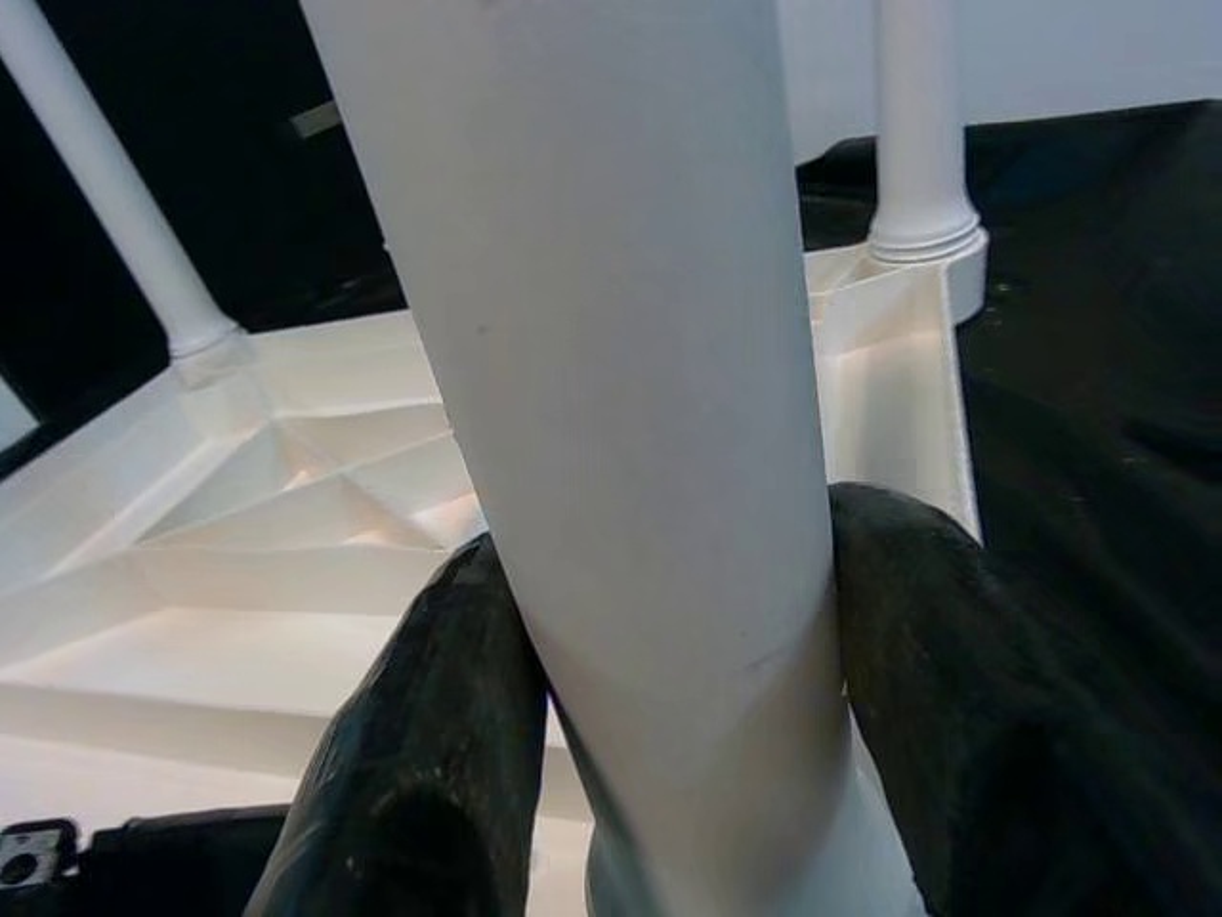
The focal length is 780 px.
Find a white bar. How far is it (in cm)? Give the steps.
Location: (48, 81)
Edge pixels: (83, 188), (128, 160)
Span in the image = sqrt((128 - 83)**2 + (188 - 160)**2) = 53 px
True span ~ 3.0 cm
Distance from the camera = focal length * true span / span in the image = 780 * 3.0 / 53 = 44.2 cm
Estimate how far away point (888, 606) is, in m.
0.07
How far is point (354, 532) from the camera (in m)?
0.33
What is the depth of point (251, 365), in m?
0.49
